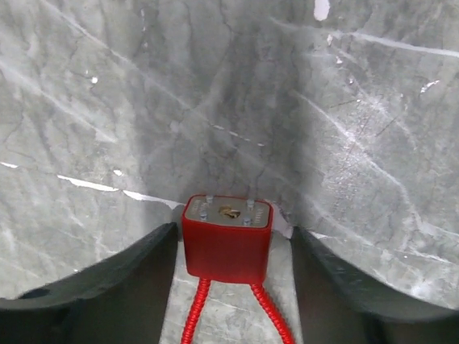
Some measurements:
(1) Estimate the red padlock at [227, 221]'s real width, not how big it looks in the image. (Unit: meters)
Solution: 0.034
(2) What's the range from the camera to the red padlock at [227, 221]? (Unit: meters)
Solution: 0.133
